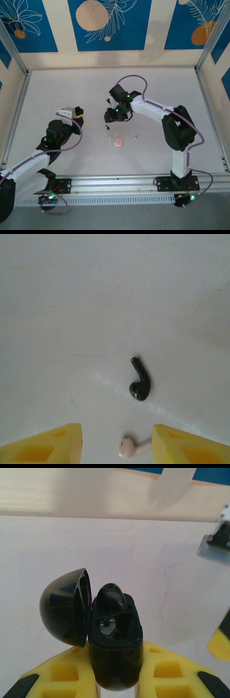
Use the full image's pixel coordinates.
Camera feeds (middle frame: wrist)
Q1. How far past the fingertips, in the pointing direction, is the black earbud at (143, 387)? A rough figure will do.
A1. 2 in

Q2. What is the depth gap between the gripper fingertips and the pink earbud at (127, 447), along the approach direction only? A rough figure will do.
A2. 2 in

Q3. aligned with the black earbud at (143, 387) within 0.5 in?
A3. no

